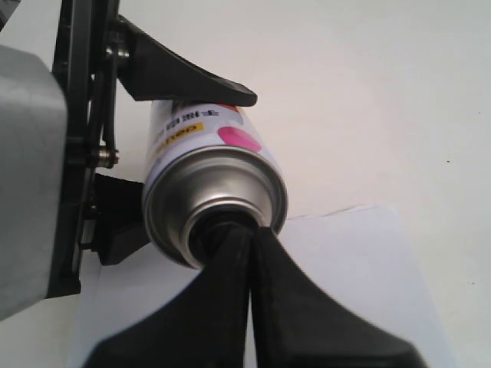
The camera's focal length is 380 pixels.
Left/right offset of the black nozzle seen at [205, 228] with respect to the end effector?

1.5 cm to the left, roughly.

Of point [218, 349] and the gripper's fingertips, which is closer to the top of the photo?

The gripper's fingertips are nearer the top of the photo than point [218, 349].

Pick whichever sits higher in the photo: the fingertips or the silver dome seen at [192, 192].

The silver dome seen at [192, 192] is higher in the photo.

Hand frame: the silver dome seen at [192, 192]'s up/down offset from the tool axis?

Estimate: 1.8 cm up.

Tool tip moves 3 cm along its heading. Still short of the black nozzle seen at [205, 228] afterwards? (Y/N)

N

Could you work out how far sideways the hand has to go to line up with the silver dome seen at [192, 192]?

Roughly 2.0 cm to the left.

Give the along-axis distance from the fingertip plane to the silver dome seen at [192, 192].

2.4 cm more.

